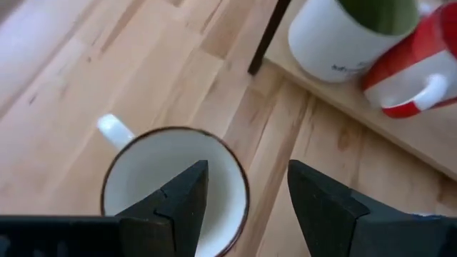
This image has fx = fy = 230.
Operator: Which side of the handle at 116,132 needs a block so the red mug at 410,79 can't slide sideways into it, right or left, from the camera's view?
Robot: Right.
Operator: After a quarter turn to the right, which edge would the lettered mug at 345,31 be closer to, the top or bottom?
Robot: Bottom.
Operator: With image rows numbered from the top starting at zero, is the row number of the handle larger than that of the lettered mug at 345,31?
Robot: Yes.
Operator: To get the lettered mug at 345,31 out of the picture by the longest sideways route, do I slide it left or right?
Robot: Left.
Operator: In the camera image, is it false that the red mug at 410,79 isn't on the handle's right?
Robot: Yes.
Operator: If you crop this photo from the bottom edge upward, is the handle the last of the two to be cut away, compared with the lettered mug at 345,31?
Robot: No.
